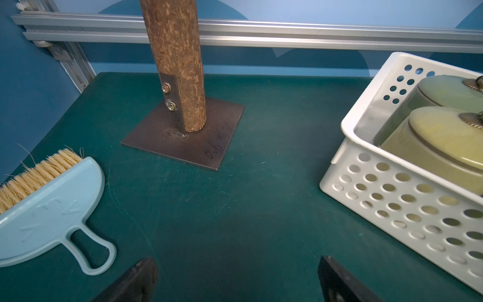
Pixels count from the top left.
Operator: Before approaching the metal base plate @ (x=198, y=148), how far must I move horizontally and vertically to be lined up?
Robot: 0.053 m left and 0.003 m up
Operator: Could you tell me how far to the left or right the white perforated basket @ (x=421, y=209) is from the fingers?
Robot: 0.152 m right
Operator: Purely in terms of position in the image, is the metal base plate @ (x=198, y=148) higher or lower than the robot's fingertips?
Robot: higher
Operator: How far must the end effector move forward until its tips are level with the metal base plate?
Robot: about 0.148 m
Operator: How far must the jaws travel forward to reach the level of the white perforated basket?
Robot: about 0.047 m
